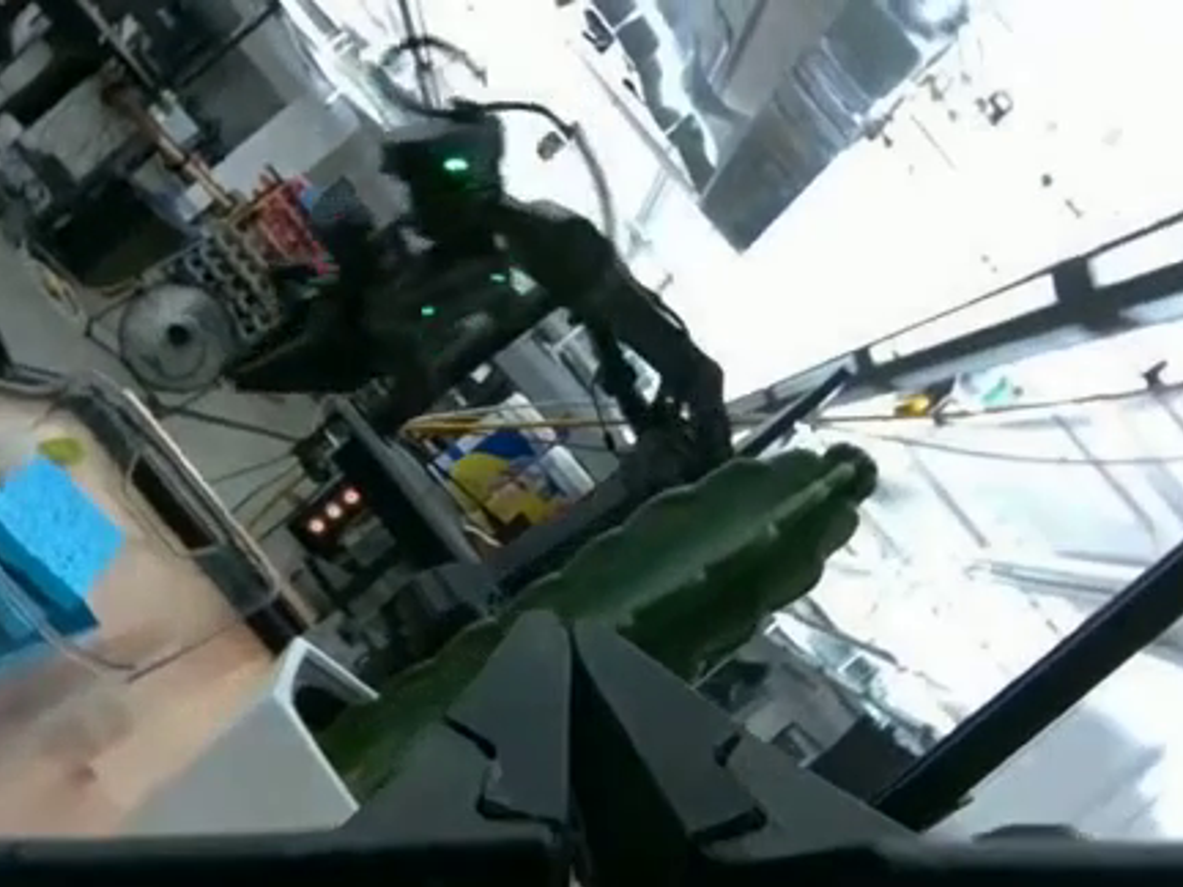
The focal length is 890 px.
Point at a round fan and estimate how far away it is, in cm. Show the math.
Pixel: (173, 332)
Opposite edges: (119, 338), (234, 338)
Size in the image = 234 − 119 = 115 px
Real size ≈ 38.7 cm
Depth = focal length × real size / size in the image = 890 × 38.7 / 115 = 299.5 cm
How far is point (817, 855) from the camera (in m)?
0.046
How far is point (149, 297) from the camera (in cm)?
309.2
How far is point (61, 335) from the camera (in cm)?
280.1
